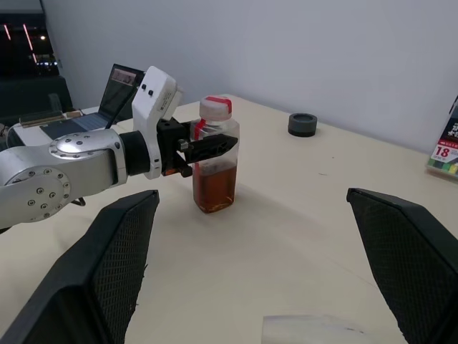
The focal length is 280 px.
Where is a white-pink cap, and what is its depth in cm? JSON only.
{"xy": [215, 107], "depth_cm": 31.1}
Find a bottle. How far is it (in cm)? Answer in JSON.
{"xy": [215, 173], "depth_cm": 35.8}
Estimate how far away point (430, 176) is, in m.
0.48
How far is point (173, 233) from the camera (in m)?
0.36
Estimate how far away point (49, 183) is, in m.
0.24
